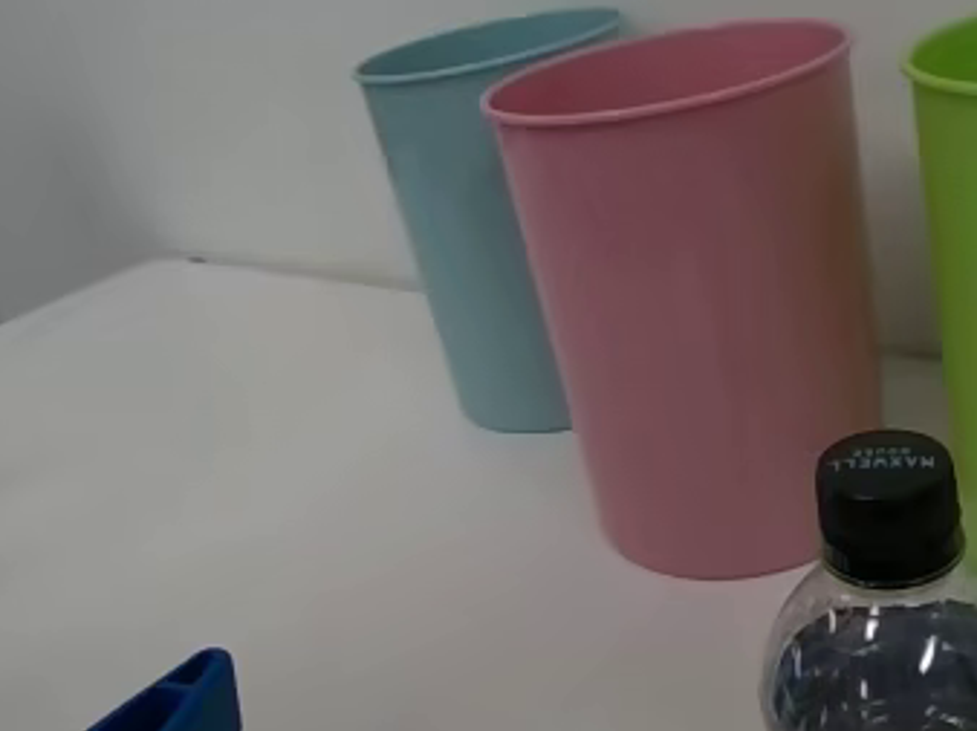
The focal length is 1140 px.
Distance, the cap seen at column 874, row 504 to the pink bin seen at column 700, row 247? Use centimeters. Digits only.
23.5
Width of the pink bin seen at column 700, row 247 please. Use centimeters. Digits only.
14.6
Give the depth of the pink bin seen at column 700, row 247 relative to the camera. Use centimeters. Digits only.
45.7
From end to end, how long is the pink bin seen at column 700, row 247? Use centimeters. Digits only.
26.7
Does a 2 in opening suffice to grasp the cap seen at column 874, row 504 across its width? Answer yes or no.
Yes
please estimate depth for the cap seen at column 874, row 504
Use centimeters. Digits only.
23.5
